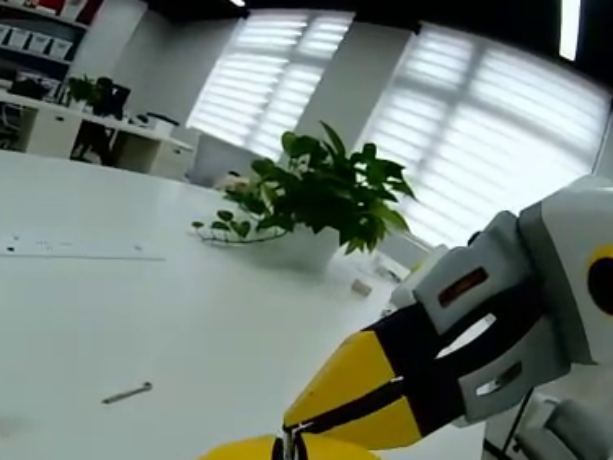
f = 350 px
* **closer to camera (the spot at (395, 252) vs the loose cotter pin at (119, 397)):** loose cotter pin at (119, 397)
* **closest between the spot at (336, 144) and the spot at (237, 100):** spot at (336, 144)
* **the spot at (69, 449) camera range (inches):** 6
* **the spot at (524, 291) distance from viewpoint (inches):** 5
